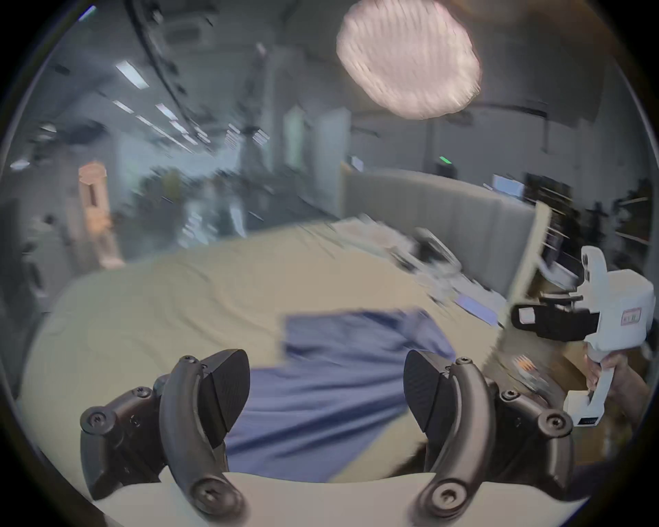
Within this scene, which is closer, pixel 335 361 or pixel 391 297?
pixel 335 361

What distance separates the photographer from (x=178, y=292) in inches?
21.31

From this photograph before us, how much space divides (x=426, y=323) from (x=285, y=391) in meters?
0.367

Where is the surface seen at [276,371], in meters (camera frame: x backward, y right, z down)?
(-0.342, -0.106, 0.214)

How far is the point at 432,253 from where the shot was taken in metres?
0.752

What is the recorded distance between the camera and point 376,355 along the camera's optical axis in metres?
0.379

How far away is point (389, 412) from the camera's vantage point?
267 millimetres

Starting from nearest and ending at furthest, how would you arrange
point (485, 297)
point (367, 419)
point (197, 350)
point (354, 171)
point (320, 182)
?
point (367, 419) < point (197, 350) < point (485, 297) < point (354, 171) < point (320, 182)

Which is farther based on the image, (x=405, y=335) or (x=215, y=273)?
(x=215, y=273)

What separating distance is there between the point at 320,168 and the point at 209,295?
3.552 metres

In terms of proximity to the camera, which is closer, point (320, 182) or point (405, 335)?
point (405, 335)

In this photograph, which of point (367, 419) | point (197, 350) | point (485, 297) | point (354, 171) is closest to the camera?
point (367, 419)

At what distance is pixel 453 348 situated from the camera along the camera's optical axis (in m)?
0.386

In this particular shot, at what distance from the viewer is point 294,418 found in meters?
0.255

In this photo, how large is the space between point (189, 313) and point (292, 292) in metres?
0.325

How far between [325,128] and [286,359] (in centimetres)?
368.3

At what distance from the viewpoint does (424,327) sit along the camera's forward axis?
43.6 cm

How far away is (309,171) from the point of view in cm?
382.7

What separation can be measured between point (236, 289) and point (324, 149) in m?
3.356

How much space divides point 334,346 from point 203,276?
1.870 feet

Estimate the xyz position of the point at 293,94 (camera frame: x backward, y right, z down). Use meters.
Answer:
(-4.535, -1.132, -5.339)

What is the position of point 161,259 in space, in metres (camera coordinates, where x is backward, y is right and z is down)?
(-0.770, -0.883, -0.027)

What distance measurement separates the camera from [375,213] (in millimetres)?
1089
